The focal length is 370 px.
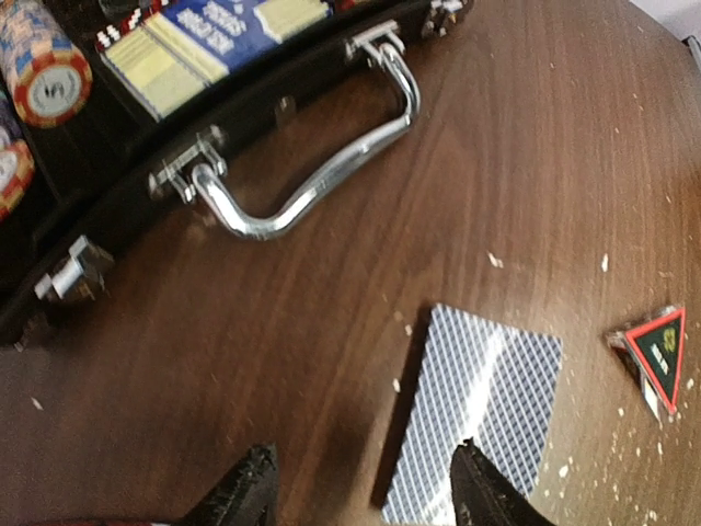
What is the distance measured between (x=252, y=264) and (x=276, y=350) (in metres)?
0.03

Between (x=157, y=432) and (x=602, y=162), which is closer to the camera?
(x=157, y=432)

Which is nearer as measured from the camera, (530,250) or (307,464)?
(307,464)

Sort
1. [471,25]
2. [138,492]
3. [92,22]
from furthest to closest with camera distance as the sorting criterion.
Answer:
[471,25]
[92,22]
[138,492]

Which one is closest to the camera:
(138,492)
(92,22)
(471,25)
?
(138,492)

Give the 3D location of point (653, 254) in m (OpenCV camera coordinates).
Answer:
(0.172, -0.011, 0.170)

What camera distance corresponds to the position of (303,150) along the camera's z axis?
0.492 feet

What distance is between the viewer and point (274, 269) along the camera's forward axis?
13.6 cm

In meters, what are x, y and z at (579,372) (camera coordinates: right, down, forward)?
(0.100, 0.045, 0.145)

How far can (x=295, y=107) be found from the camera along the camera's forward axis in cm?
14.7

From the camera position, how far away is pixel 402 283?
0.14m

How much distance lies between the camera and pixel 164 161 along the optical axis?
10.5cm

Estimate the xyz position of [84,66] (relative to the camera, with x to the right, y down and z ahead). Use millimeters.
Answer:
(-124, -93, 115)

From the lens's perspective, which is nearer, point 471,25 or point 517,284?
point 517,284

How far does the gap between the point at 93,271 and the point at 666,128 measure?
36.6cm

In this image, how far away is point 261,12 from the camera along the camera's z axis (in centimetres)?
13.1

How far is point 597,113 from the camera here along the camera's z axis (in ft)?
0.62

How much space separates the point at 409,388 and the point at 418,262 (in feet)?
0.16

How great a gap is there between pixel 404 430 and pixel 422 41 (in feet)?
0.63

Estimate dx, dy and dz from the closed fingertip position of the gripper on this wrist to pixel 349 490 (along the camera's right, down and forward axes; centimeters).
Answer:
(-0.5, 2.8, 2.7)

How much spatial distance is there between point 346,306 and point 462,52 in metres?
0.16

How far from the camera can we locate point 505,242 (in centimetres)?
15.4

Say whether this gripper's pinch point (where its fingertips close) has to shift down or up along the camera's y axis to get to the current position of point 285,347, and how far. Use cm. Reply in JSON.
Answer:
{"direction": "up", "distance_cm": 2.6}

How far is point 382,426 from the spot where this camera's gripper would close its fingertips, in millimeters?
35

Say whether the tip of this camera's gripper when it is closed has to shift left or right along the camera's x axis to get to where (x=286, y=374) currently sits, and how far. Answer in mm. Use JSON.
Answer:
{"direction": "left", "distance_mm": 28}

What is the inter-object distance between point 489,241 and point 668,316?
0.12 metres

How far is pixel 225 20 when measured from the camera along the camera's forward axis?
0.422ft
